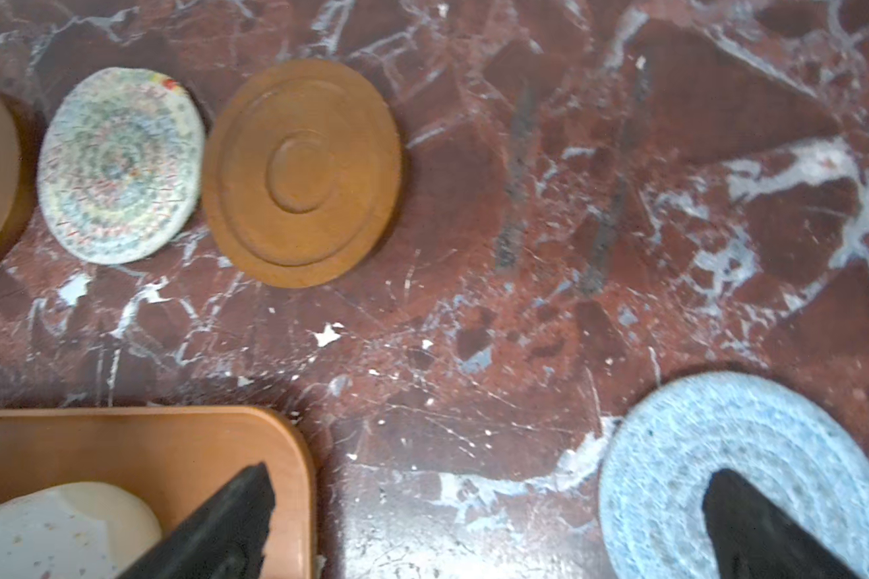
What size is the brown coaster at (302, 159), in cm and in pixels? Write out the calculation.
Physical span ≈ 10.8 cm
Edges: (301, 60), (301, 287)
Apparent span = 287 − 60 = 227 px
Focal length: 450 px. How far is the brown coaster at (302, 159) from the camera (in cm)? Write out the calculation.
Depth = focal length × physical span / apparent span = 450 × 10.8 / 227 = 21.4 cm
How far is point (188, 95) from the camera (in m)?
0.252
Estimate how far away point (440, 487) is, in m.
0.205
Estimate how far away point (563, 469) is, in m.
0.197
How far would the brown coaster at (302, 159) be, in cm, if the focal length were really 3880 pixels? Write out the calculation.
Depth = focal length × physical span / apparent span = 3880 × 10.8 / 227 = 184.6 cm
